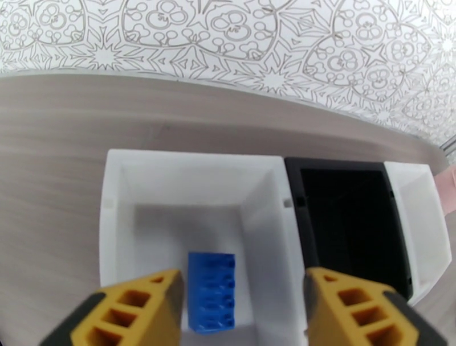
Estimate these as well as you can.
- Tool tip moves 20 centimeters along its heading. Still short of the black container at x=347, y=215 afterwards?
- No
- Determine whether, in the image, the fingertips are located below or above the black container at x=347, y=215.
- Below
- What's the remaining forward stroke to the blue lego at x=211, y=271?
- 4.8 centimeters
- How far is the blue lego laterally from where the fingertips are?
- 2.3 centimeters to the left
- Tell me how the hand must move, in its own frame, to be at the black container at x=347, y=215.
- 11.9 centimeters to the right, 7.7 centimeters down, 13.1 centimeters forward
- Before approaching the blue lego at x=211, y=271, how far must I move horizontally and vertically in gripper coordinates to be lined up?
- 2.3 centimeters to the left, 5.7 centimeters down
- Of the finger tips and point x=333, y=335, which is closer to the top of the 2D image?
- The finger tips
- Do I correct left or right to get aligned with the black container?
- Right
